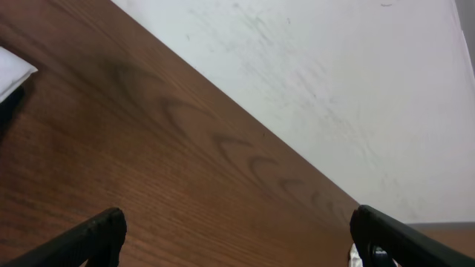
In the pointing direction, the distance still to close between the jaws and the white fabric located at 17,70 is 13.5 centimetres.
In my own camera frame, to point at the white fabric located at 17,70 I have to go up.
